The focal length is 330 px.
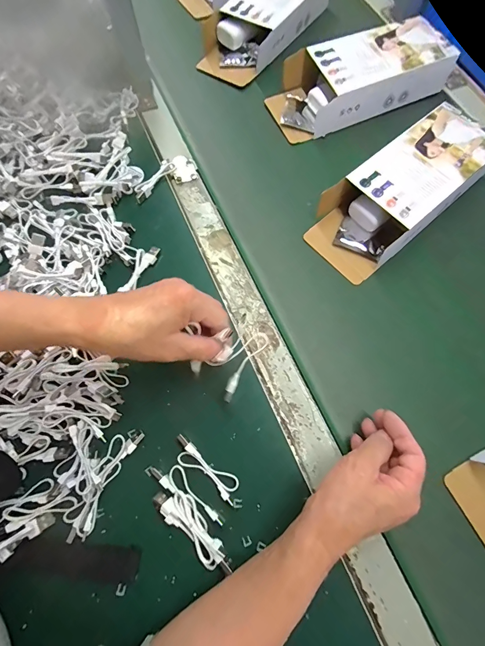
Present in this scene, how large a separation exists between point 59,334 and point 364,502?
0.255 meters

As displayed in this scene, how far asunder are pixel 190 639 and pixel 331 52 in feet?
2.167

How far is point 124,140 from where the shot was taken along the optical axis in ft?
1.439

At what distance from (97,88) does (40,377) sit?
398 mm

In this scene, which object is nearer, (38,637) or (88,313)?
(88,313)

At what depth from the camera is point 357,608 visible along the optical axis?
283mm

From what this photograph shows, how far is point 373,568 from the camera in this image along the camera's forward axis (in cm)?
29.5

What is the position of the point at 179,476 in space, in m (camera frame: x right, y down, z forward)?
(-0.060, 0.145, 0.313)

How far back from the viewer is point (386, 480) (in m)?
0.262

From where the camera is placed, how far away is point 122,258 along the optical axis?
0.393 m

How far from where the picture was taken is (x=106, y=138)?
0.453 meters

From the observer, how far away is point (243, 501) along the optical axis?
314mm

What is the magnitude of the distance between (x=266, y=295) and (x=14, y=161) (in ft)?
1.257

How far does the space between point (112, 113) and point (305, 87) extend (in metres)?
0.285

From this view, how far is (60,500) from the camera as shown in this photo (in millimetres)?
313

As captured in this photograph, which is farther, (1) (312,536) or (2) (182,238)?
(2) (182,238)

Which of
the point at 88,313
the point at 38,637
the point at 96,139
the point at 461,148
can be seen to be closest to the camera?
the point at 88,313

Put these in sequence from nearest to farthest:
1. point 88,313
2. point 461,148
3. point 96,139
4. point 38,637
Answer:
point 88,313
point 38,637
point 461,148
point 96,139

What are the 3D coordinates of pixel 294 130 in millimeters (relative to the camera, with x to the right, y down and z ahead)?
(75, -277, 477)

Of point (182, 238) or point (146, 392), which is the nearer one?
point (146, 392)

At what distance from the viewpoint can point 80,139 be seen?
43.5cm

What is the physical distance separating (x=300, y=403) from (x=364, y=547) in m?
0.138

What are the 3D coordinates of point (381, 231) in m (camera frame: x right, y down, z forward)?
(0.175, -0.115, 0.417)
